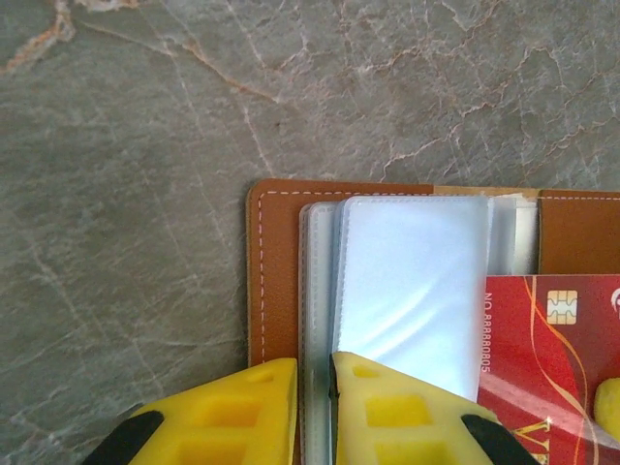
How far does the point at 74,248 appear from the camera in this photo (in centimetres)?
7.4

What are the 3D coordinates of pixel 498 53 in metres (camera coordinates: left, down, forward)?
(-0.063, -0.059, 0.123)

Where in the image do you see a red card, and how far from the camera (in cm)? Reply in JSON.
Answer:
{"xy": [558, 358], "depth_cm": 11.4}

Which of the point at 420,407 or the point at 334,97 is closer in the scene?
the point at 420,407

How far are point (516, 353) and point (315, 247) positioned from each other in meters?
0.073

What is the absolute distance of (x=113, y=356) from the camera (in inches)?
3.16

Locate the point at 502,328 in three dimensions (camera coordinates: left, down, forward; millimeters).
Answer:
(-58, 28, 112)

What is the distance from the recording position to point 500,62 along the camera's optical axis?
12.4 cm

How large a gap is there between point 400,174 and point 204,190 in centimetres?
5.7

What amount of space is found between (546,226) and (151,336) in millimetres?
124

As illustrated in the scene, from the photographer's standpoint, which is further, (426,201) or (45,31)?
(426,201)

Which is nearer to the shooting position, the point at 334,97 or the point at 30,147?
the point at 30,147

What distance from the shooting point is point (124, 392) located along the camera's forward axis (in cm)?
8.2

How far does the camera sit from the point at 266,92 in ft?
0.291

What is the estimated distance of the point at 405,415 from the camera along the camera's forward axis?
0.070 metres

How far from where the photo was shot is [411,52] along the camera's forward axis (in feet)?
0.350

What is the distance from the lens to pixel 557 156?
146 millimetres

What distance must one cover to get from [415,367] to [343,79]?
7.9 cm
